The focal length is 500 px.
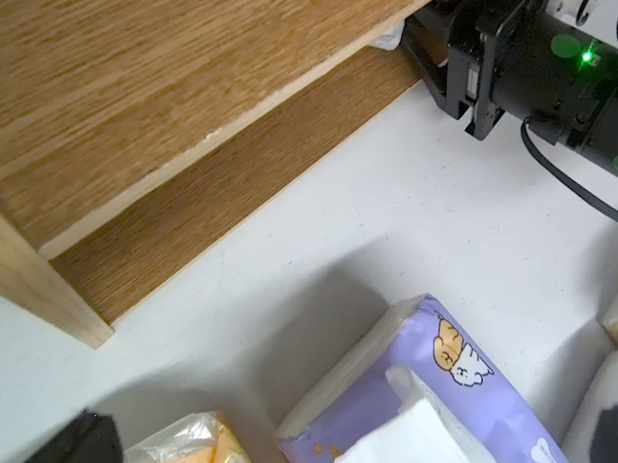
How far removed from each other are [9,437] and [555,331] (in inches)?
12.62

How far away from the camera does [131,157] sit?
13.4 centimetres

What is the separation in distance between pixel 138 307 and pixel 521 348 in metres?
0.241

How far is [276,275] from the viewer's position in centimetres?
31.1

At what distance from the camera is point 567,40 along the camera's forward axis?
249mm

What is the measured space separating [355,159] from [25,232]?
9.57 inches

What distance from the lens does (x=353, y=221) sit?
13.01 inches

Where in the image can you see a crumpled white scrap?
(387,39)

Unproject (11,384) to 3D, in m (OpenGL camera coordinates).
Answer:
(-0.141, -0.066, -0.272)

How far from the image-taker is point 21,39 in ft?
0.445

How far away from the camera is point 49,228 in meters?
0.126

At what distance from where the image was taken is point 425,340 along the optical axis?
0.849ft

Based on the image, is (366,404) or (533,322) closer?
(366,404)

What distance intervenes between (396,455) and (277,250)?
5.29 inches

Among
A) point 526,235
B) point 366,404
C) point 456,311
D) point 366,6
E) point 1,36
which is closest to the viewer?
point 1,36

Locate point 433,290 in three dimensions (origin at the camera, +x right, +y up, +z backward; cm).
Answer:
(8.3, -3.4, -33.2)

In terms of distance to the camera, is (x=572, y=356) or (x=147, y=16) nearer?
(x=147, y=16)

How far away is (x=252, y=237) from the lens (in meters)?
0.313
